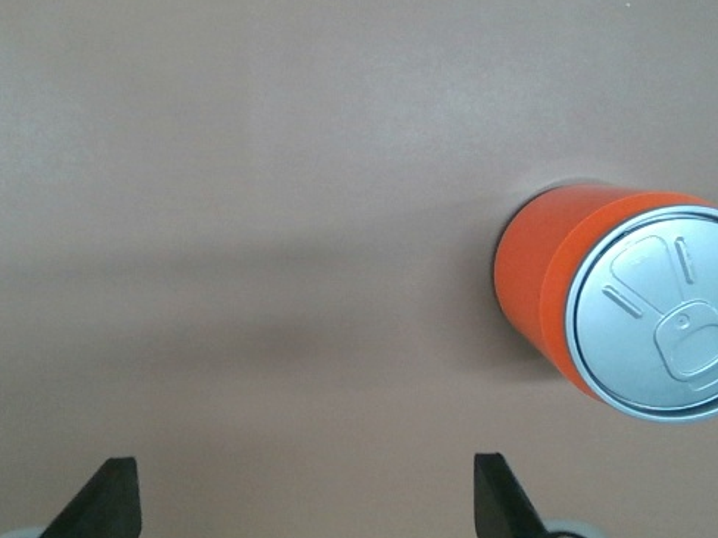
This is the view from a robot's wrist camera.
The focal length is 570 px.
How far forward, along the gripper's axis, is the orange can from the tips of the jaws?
About 25.6 cm.

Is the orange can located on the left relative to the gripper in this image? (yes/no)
No.

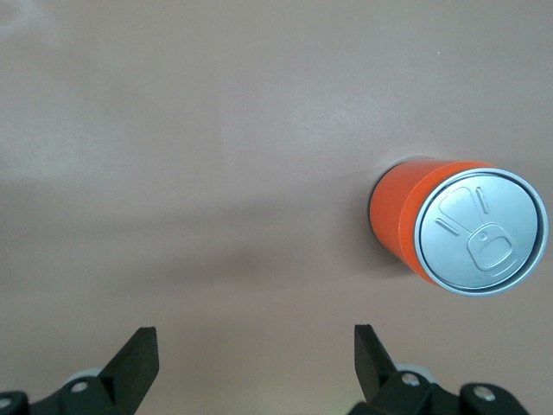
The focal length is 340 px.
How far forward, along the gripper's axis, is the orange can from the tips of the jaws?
About 25.7 cm.

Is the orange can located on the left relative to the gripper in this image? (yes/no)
No.

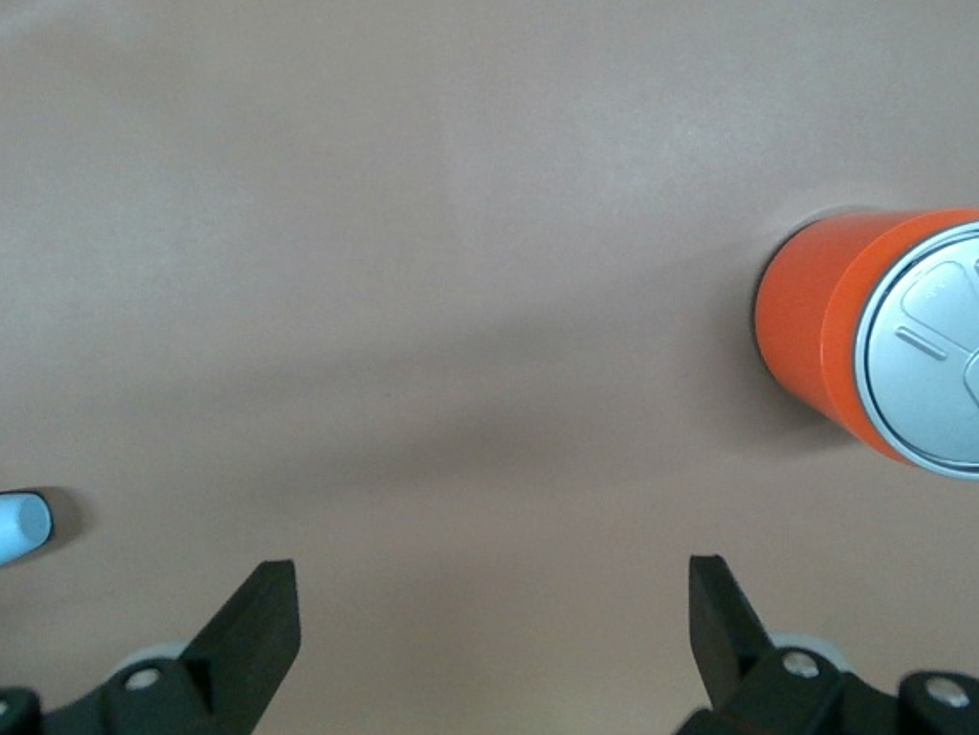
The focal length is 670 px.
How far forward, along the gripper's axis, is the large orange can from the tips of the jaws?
About 25.4 cm.

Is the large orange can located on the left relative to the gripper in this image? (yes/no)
No.

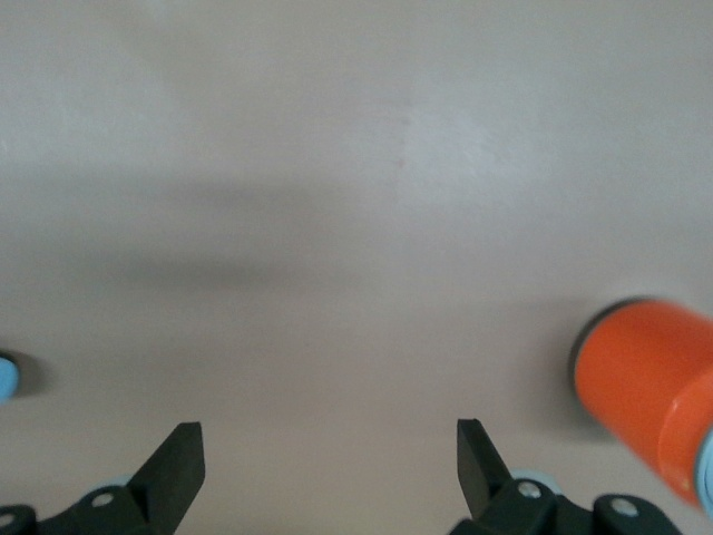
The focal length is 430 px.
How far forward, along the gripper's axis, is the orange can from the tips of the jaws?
About 29.0 cm.

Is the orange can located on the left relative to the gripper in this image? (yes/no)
No.

